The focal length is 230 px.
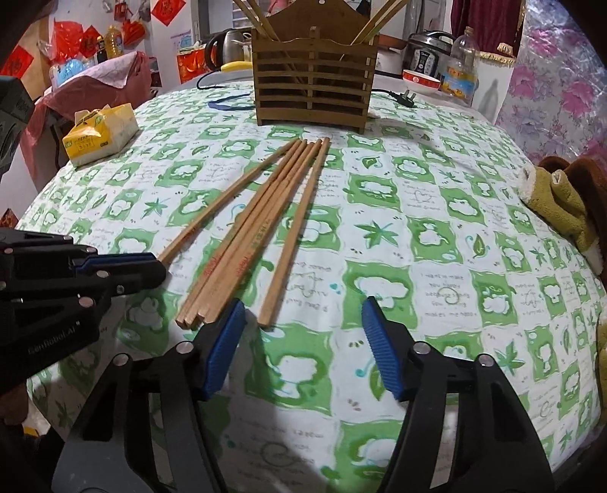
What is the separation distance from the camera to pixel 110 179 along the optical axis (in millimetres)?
208

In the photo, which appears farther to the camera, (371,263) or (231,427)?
(371,263)

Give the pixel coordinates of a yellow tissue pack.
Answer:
(101, 133)

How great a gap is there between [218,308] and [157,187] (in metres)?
0.153

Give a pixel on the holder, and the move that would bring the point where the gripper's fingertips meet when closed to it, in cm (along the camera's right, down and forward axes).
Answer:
(313, 83), offset (1.0, -22.3, 10.0)

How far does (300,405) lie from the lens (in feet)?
0.296

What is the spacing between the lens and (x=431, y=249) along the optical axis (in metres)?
0.150

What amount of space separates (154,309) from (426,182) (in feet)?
0.815

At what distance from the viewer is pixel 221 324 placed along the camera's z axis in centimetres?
9.0

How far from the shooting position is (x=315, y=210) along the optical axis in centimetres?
17.3

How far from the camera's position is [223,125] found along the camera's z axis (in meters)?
0.275

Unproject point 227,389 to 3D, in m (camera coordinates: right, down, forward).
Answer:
(-0.038, 0.072, 0.093)

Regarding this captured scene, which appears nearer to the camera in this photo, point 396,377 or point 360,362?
point 396,377

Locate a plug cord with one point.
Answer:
(402,97)

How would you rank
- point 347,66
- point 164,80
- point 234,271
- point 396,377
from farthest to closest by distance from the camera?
1. point 164,80
2. point 347,66
3. point 234,271
4. point 396,377

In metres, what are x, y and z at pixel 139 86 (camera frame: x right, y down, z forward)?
(-1.299, -1.234, 1.175)

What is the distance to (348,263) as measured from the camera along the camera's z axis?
5.63 inches

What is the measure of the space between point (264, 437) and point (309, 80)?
31.6 cm

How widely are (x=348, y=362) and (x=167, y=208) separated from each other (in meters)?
0.179

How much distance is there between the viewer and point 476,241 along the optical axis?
15.6cm
